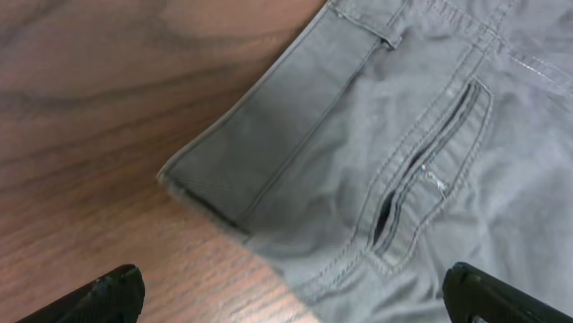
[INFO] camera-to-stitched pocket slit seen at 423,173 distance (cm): 19.1
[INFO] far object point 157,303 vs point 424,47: point 424,47
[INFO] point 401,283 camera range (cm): 18.0
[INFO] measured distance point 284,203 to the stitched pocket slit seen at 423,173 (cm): 8.7
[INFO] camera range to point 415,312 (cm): 17.9
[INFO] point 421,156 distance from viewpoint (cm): 19.2
